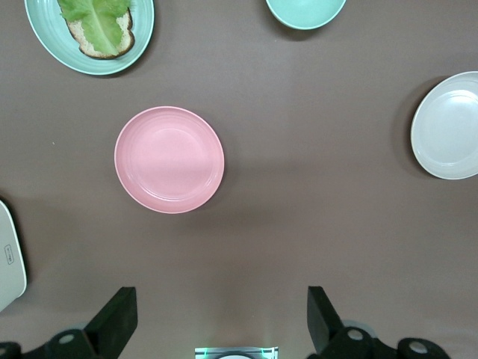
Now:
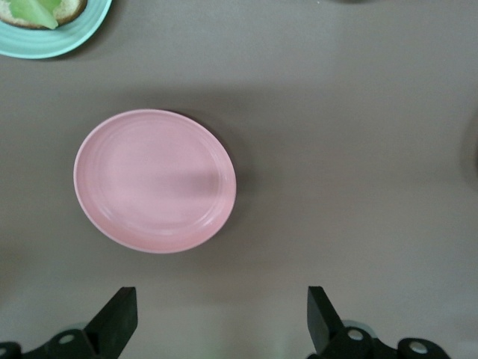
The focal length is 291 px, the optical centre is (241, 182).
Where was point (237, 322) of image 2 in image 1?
[228, 286]
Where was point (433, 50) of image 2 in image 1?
[357, 70]
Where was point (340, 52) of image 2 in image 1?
[293, 71]
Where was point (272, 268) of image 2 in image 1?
[255, 236]
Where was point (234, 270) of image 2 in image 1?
[226, 236]
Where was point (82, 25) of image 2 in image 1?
[130, 55]
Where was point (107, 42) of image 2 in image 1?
[143, 66]
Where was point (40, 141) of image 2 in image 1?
[95, 130]
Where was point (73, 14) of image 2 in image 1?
[126, 50]
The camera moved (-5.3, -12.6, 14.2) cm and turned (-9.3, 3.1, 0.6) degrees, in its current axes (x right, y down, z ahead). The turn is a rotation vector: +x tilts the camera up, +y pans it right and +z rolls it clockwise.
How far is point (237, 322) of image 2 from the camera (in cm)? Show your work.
Match in image 1: (228, 286)
Lens distortion: small
Corrected for the turn = (228, 286) rotated by (9.3, -3.1, -0.6) degrees = (214, 236)
Shift in y = 236 - 322 = -86 px
Pixels from centre = 236 - 182 = 54 px
Depth = (focal length * move down - pixels from centre * move ahead) / shift = (291 * (-12.6) - 54 * 14.2) / (-86) = (-3666.6 - 766.8) / (-86) = -4433.4 / (-86) = 51.6 cm
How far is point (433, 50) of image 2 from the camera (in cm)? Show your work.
Match in image 1: (357, 70)
Lens distortion: small
Corrected for the turn = (357, 70) rotated by (9.3, -3.1, -0.6) degrees = (346, 13)
Shift in x = 346 - 433 = -87 px
Pixels from centre = 346 - 241 = 105 px
Depth = (focal length * move right - pixels from centre * move ahead) / shift = (291 * (-5.3) - 105 * 14.2) / (-87) = (-1542.3 - 1491) / (-87) = -3033.3 / (-87) = 34.9 cm
